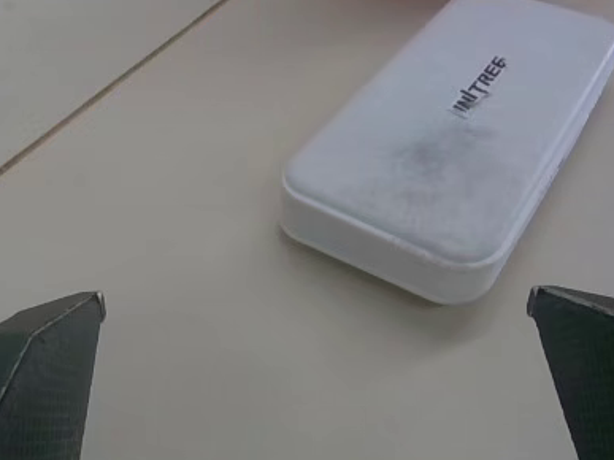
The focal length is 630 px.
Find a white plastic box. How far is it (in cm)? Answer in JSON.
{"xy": [422, 184], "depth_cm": 18.6}
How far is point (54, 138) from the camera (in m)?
0.24
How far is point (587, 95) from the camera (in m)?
0.22
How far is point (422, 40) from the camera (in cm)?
23.8
